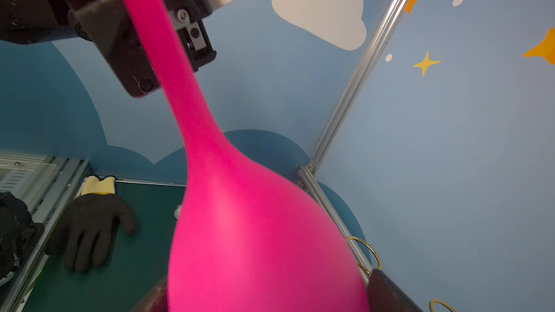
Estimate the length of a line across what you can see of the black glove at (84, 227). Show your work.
True size ≈ 12.8 cm
Edge pixels: (65, 208), (108, 249)
Size in pixels = sqrt((108 - 65)^2 + (249 - 208)^2) = 59 px
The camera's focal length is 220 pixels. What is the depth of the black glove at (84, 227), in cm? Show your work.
Distance = focal length * true size / size in pixels = 220 * 12.8 / 59 = 47.7 cm
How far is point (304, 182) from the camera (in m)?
0.860
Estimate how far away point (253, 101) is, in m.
0.685
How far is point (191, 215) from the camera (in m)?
0.068
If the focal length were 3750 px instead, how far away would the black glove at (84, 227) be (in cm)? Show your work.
Distance = focal length * true size / size in pixels = 3750 * 12.8 / 59 = 813.6 cm
